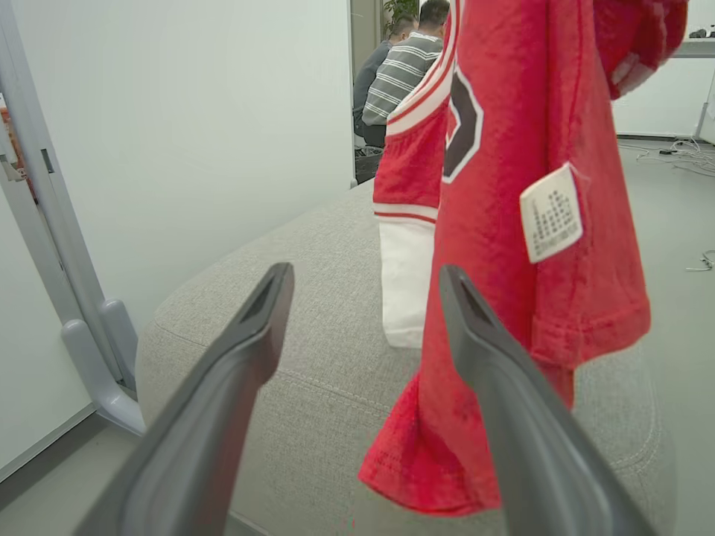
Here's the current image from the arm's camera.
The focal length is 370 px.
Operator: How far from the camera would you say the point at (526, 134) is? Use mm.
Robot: 128
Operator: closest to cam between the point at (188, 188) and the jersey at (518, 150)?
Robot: jersey at (518, 150)
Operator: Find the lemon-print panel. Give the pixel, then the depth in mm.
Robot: Not in frame
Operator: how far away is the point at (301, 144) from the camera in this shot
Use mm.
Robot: 1003
